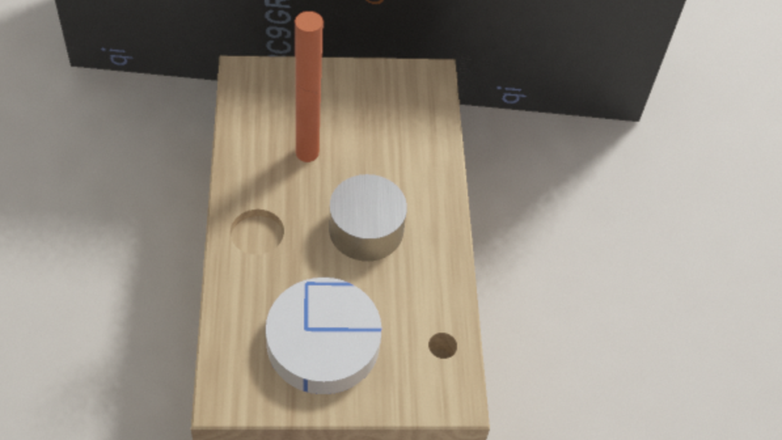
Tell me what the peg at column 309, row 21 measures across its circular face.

0.6 cm

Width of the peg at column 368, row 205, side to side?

1.8 cm

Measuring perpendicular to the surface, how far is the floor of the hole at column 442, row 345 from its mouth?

0.8 cm

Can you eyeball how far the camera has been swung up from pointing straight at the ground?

34°

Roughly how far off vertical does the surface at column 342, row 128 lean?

90°

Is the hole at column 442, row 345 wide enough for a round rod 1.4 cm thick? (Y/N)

N

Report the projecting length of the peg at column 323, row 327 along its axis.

0.6 cm

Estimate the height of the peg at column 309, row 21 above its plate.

4.7 cm

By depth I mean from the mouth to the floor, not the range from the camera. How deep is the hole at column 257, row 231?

0.3 cm

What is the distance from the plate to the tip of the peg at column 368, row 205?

1.0 cm

